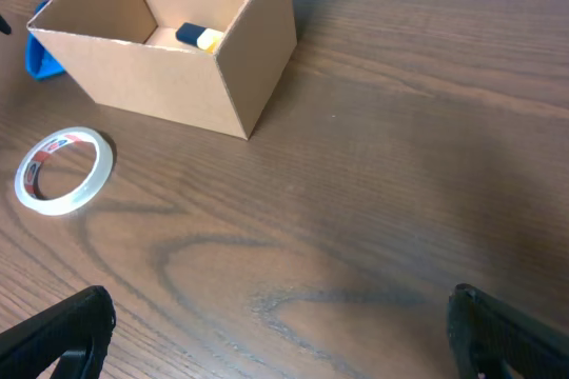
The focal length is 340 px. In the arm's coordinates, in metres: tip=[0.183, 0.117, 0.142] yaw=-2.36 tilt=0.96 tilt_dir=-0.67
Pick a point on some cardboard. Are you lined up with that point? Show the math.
Cardboard: at (145, 74)
Spot straight below the gripper: (316, 354)
Error right in the picture ~ -0.127 m
Error up in the picture ~ 0.205 m
Picture right, in the arm's axes = (cos(yaw), sin(yaw)) = (cos(-2.36), sin(-2.36)) = (-0.710, -0.704)
Picture up, in the arm's axes = (-sin(yaw), cos(yaw)) = (0.704, -0.710)
Move = error right * picture right + error up * picture up = -0.127 * (-0.710, -0.704) + 0.205 * (0.704, -0.710) = (0.234, -0.056) m
Goal = tip + move = (0.183, 0.117) + (0.234, -0.056) = (0.417, 0.061) m
Length of the move = sqrt(0.234**2 + (-0.056)**2) = 0.241 m
Lined up (within 0.02 m)? 0.241 >= 0.02, so no
